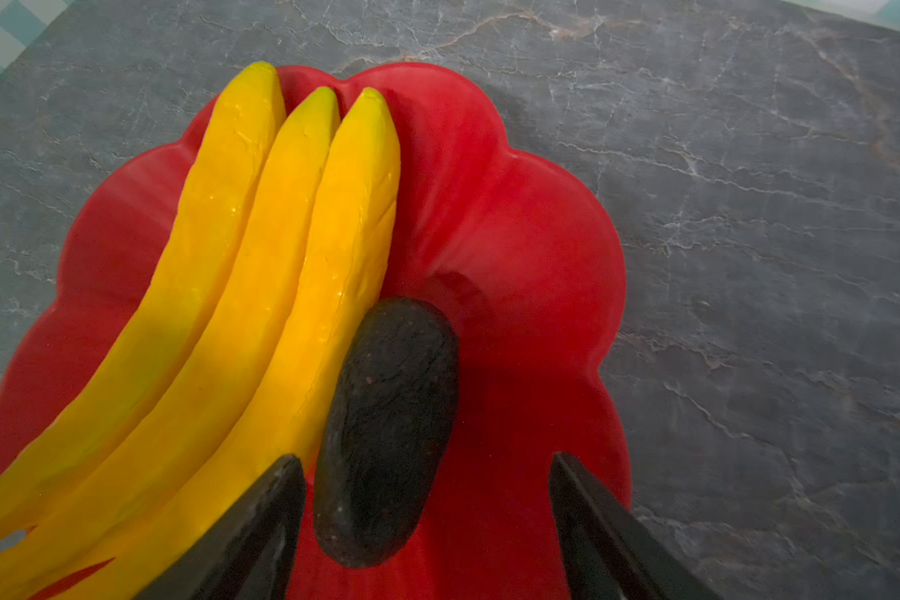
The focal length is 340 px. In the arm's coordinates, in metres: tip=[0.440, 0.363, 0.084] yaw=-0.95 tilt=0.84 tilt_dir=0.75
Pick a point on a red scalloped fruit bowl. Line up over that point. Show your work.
Red scalloped fruit bowl: at (525, 261)
Going straight down, the gripper lands at: (433, 468)
Error right in the picture ≈ 0.040 m
Error up in the picture ≈ 0.073 m
Picture right, in the arm's axes = (cos(yaw), sin(yaw)) = (cos(-0.95), sin(-0.95)) = (0.582, -0.813)
Picture up, in the arm's axes = (-sin(yaw), cos(yaw)) = (0.813, 0.582)
Move = error right · picture right + error up · picture up = 0.040 · (0.582, -0.813) + 0.073 · (0.813, 0.582) = (0.083, 0.010) m
Goal = tip + move = (0.440, 0.363) + (0.083, 0.010) = (0.523, 0.373) m
Distance to move = √(0.083² + 0.010²) = 0.084 m
Lined up before moving (within 0.02 m)? 0.084 ≥ 0.02, so no
